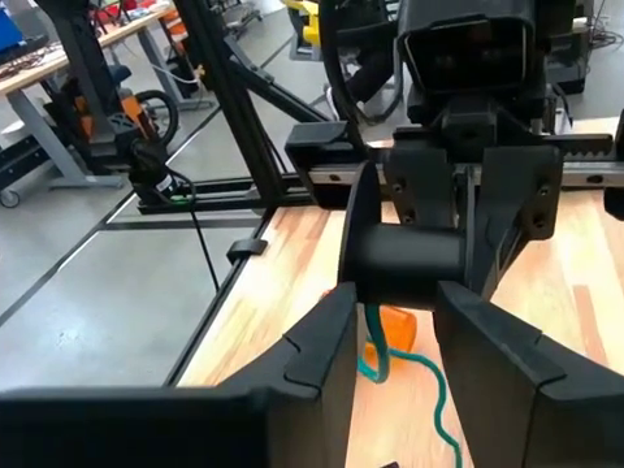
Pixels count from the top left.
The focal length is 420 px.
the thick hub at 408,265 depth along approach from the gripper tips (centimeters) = 1.9
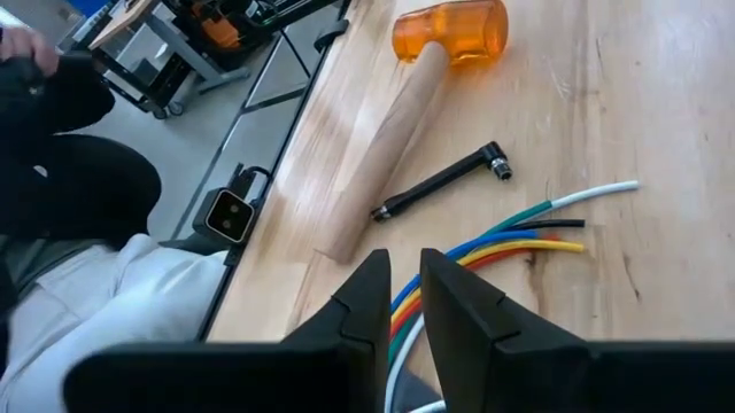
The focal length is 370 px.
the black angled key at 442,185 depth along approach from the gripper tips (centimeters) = 16.9
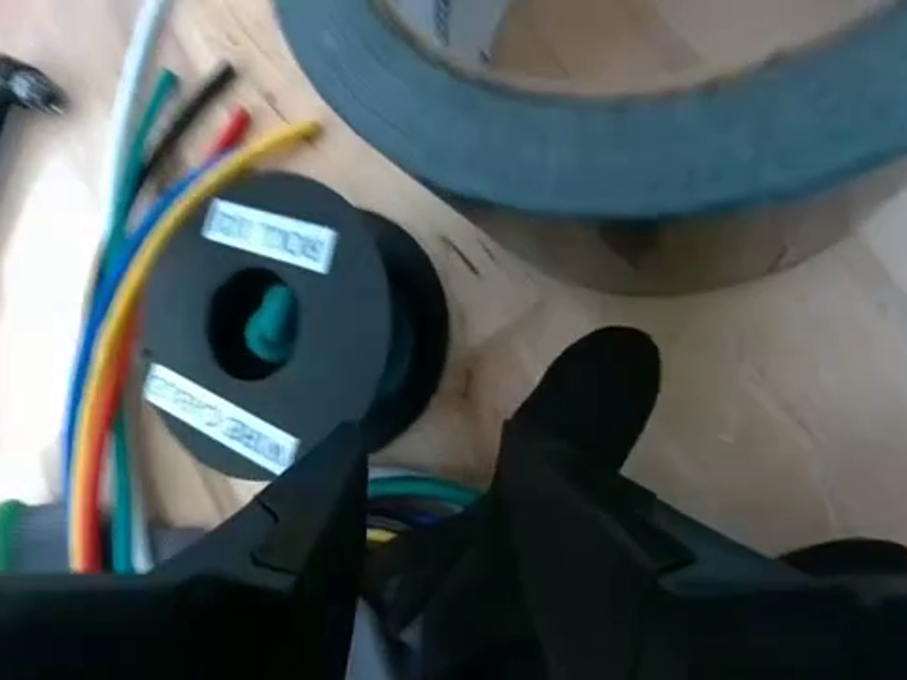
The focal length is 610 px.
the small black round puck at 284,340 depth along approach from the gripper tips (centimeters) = 2.8
